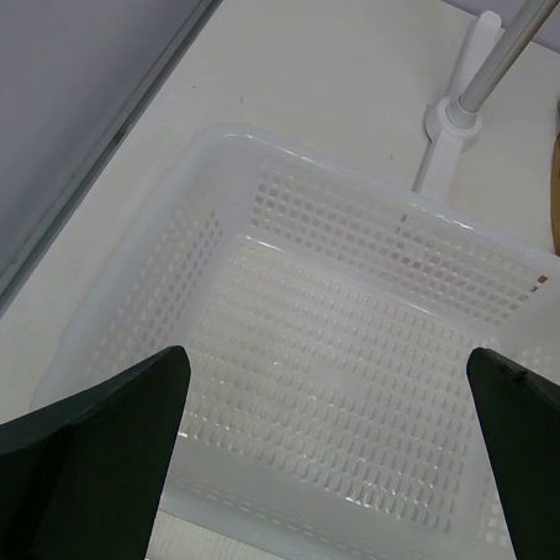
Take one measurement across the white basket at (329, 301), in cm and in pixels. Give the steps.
Real size ~ 26.1 cm
Edges: (254, 544), (409, 193)
Size in pixels = sqrt((409 - 254)**2 + (544 - 193)**2) = 384 px
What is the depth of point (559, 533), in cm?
9.4
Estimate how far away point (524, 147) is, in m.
0.560
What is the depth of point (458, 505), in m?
0.392
